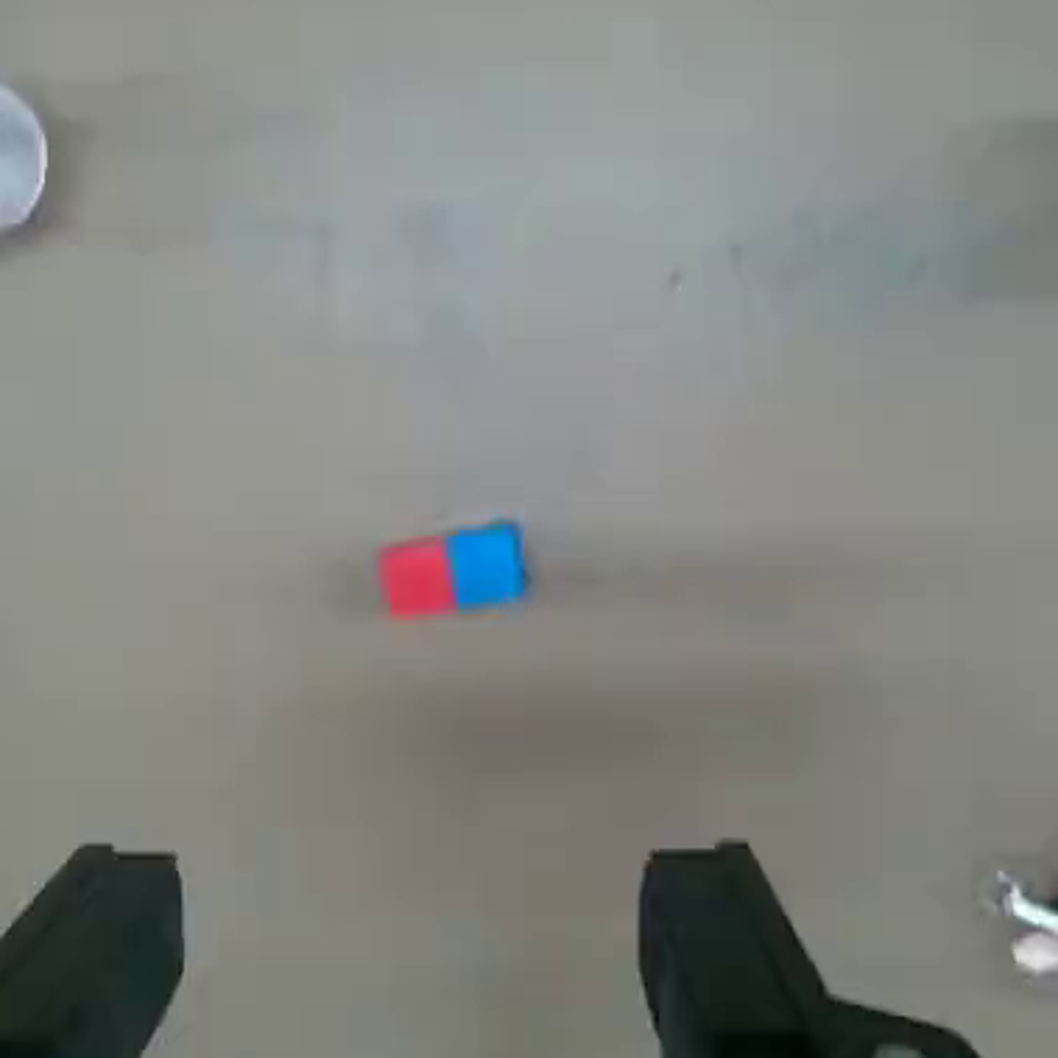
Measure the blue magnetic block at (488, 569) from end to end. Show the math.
Physical span ≈ 3.9 cm
Edge pixels: (482, 528), (494, 603)
Apparent span = √((494 − 482)² + (603 − 528)²) = 76 px
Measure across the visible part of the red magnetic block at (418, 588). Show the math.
Physical span ≈ 3.7 cm
Edge pixels: (413, 544), (421, 613)
Apparent span = √((421 − 413)² + (613 − 544)²) = 69 px
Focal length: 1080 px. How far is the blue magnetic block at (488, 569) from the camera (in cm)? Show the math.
Distance = focal length × physical span / apparent span = 1080 × 3.9 / 76 = 55.4 cm
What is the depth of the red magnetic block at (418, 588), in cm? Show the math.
Distance = focal length × physical span / apparent span = 1080 × 3.7 / 69 = 57.9 cm
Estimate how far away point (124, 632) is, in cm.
60.4
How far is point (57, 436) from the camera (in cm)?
58.9
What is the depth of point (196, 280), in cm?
57.2
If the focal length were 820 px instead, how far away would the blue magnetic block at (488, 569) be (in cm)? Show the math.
Distance = focal length × physical span / apparent span = 820 × 3.9 / 76 = 42.1 cm
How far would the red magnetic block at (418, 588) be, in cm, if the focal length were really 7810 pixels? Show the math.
Distance = focal length × physical span / apparent span = 7810 × 3.7 / 69 = 418.8 cm
